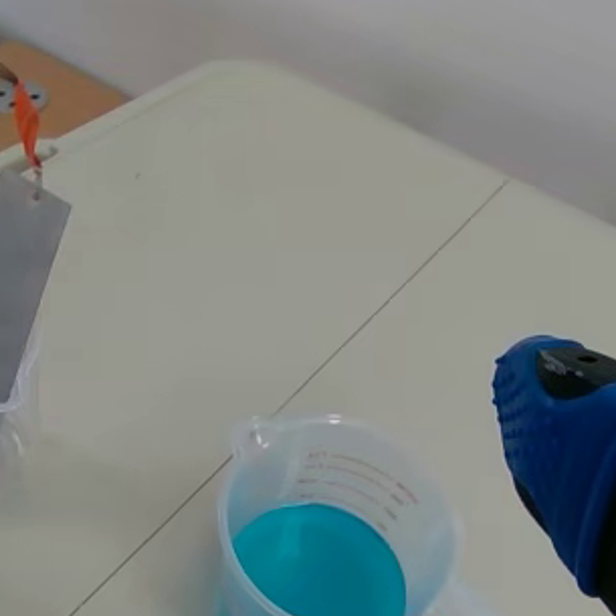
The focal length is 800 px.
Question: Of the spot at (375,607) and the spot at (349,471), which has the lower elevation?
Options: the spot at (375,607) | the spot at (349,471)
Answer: the spot at (375,607)

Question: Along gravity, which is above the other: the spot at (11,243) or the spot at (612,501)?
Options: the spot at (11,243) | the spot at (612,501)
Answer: the spot at (612,501)

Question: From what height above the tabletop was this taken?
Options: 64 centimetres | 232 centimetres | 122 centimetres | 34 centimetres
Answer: 34 centimetres

